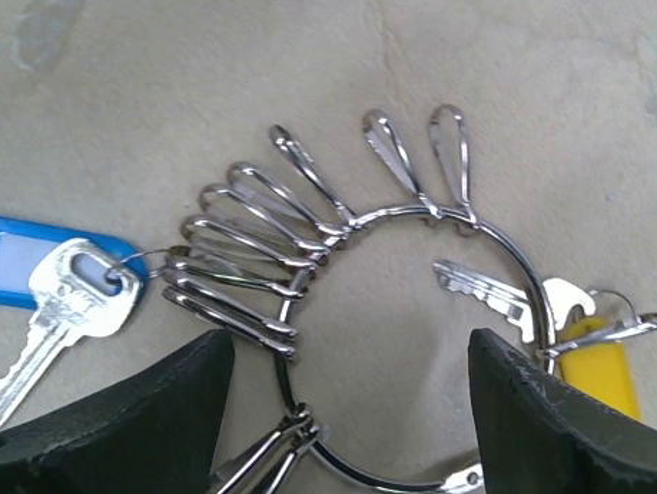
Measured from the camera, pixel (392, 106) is 16.8 centimetres away.
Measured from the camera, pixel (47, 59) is 15.6 centimetres away.
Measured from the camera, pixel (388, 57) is 16.9 centimetres away.
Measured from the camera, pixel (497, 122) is 17.2 centimetres away.
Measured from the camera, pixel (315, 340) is 16.0 centimetres away.
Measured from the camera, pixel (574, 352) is 16.6 centimetres away.
